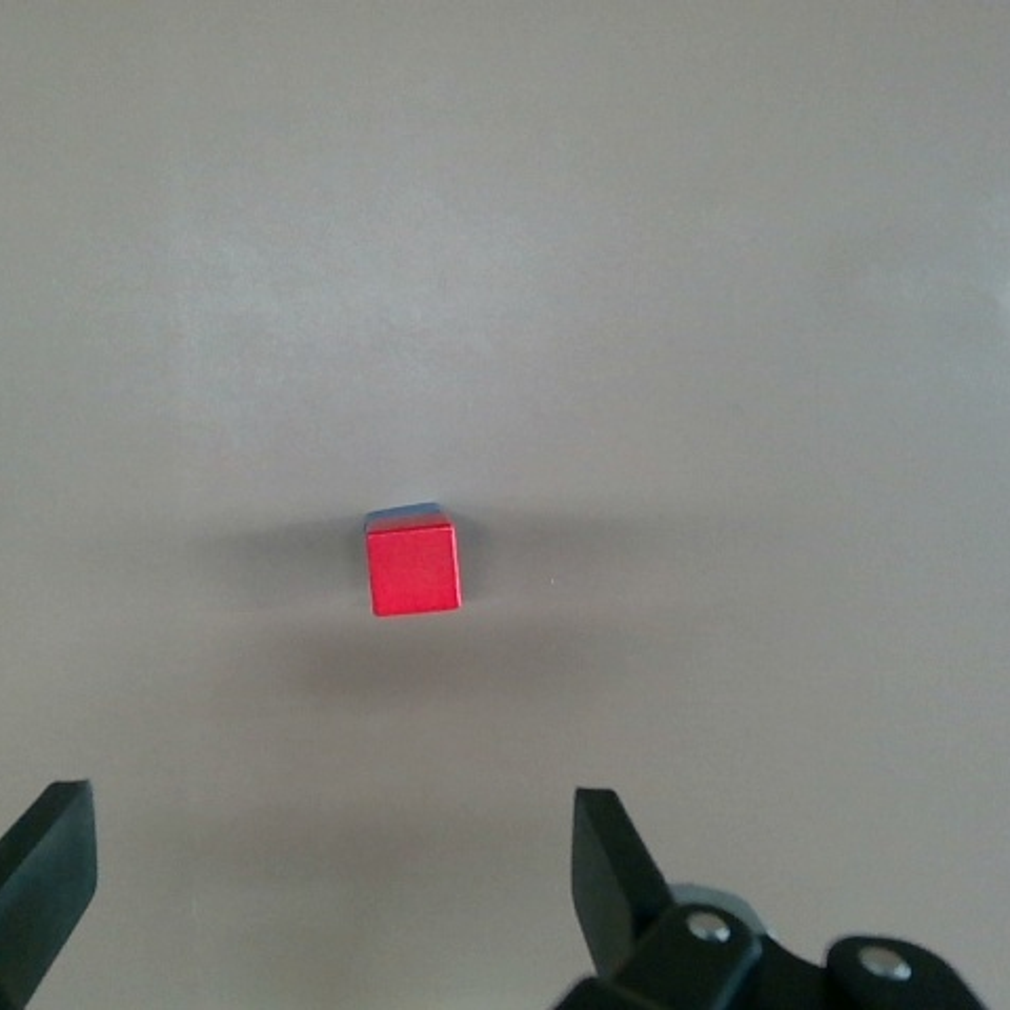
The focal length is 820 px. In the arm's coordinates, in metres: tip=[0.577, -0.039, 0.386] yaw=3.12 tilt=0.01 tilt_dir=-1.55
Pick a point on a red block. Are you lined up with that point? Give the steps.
Red block: pixel (411, 541)
Spot straight below the gripper: (370, 559)
Offset right in the image ≈ 0.023 m
Offset up in the image ≈ 0.009 m
Image right, in the arm's axes = (cos(yaw), sin(yaw)) = (cos(3.12), sin(3.12)) = (-1.000, 0.022)
Image up, in the arm's axes = (-sin(yaw), cos(yaw)) = (-0.022, -1.000)
Move = offset right * image right + offset up * image up = 0.023 * (-1.000, 0.022) + 0.009 * (-0.022, -1.000) = (-0.023, -0.008) m
New position = tip + move = (0.577, -0.039) + (-0.023, -0.008) = (0.554, -0.047) m
Distance to move = sqrt((-0.023)^2 + (-0.008)^2) = 0.024 m
Lined up (within 0.02 m)? 0.024 >= 0.02, so no
